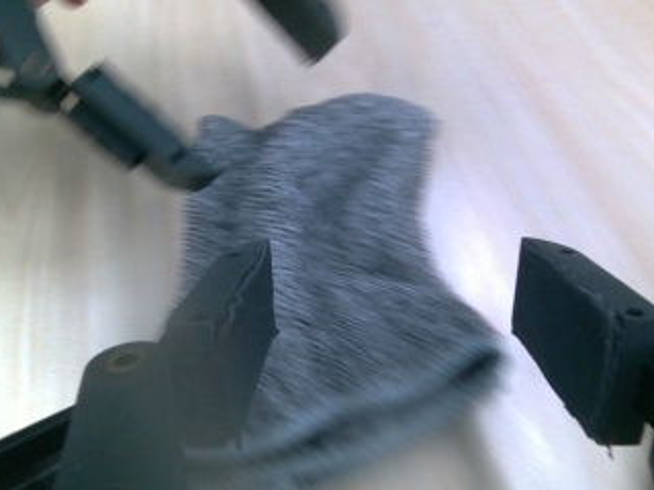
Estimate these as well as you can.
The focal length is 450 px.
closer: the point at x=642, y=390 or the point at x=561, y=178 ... The point at x=642, y=390.
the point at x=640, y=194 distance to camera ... 17.6cm.
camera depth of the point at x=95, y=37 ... 28.9cm.
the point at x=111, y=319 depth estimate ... 18.7cm.
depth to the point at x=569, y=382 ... 7.3cm.
